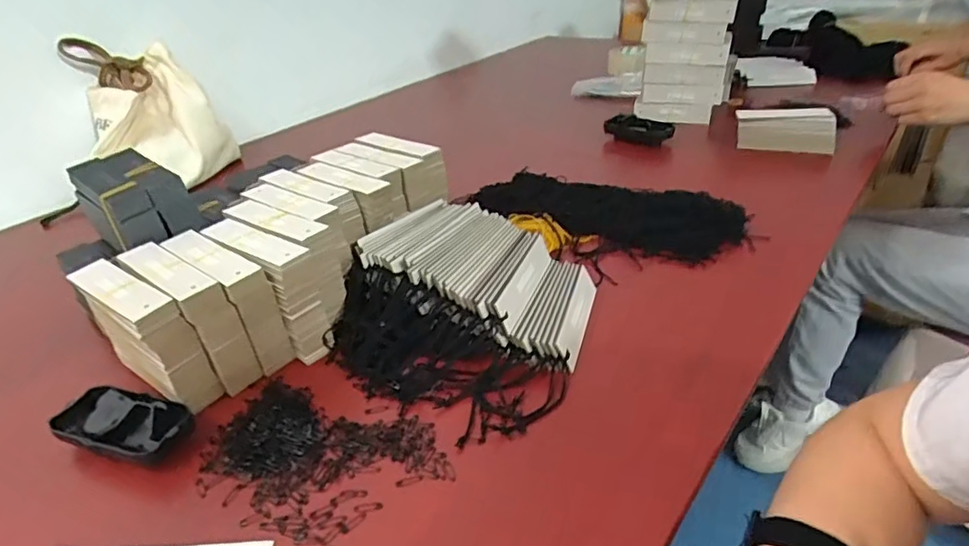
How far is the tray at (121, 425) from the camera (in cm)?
44.5
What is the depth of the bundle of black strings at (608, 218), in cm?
68.2
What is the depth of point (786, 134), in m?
0.830
